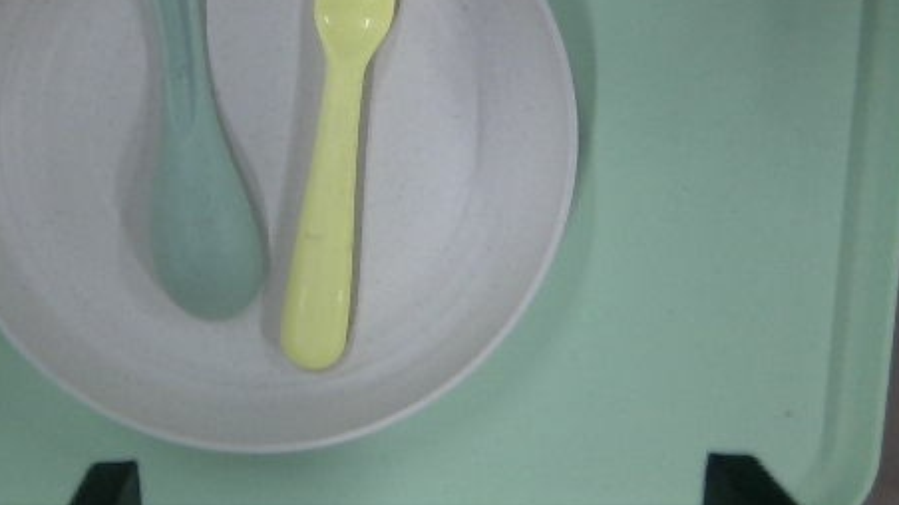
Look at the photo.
The separation between the fingertips and the fork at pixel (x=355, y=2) measures 14 centimetres.
